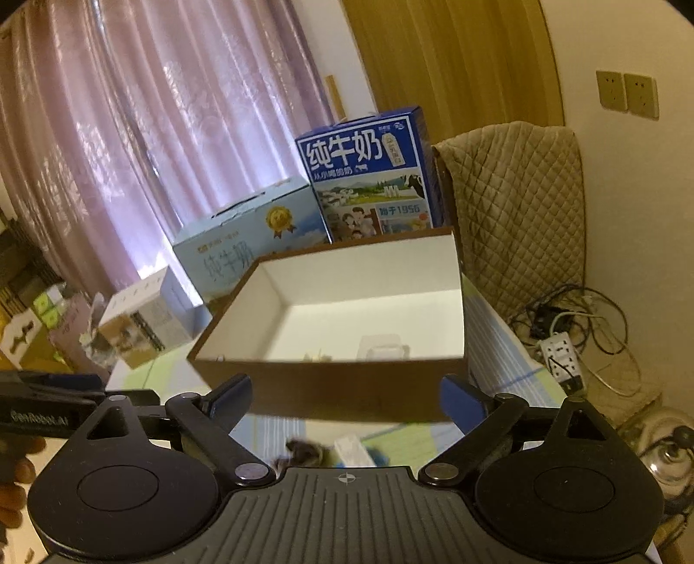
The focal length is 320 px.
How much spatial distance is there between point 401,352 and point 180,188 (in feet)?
4.426

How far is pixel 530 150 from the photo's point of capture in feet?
1.998

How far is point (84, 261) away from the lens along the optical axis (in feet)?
4.527

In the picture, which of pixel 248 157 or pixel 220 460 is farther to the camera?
pixel 248 157

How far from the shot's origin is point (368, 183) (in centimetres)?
55.8

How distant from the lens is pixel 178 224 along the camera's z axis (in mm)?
1392

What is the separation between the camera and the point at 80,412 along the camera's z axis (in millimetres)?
123

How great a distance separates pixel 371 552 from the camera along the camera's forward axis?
0.037 metres

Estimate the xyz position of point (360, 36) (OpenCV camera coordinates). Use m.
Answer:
(0.026, -0.519, 0.486)

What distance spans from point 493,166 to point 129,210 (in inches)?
62.23

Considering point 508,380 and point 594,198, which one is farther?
point 594,198

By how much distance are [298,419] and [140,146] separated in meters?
1.425

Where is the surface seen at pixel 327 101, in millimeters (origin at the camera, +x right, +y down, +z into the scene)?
(-85, -858, 1219)

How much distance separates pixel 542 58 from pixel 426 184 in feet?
1.746

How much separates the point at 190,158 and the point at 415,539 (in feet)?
5.181

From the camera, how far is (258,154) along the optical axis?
52.81 inches

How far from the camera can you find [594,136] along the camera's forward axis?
1.786ft

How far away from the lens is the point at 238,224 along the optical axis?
53.9 cm

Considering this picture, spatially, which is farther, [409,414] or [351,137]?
[351,137]

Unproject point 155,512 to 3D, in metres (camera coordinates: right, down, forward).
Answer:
(-0.033, 0.037, 0.039)

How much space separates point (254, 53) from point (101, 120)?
2.600 feet

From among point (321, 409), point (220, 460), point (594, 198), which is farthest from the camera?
point (594, 198)

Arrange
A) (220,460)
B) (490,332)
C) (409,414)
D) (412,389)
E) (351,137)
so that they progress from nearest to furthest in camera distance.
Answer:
1. (220,460)
2. (412,389)
3. (409,414)
4. (490,332)
5. (351,137)
